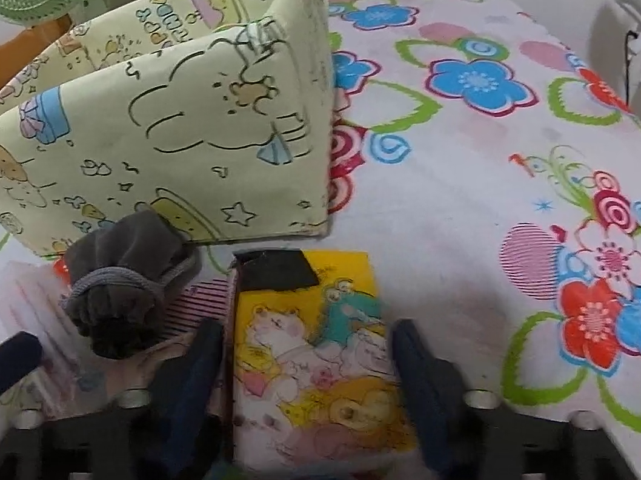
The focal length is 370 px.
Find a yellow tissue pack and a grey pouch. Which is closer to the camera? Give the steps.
Yellow tissue pack: pixel (319, 363), depth ≈ 10.0 cm
Grey pouch: pixel (128, 287), depth ≈ 12.9 cm
Depths: 10.0 < 12.9
Closer to the camera: yellow tissue pack
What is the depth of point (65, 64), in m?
0.22
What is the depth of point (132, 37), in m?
0.22
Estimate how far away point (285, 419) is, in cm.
9.0
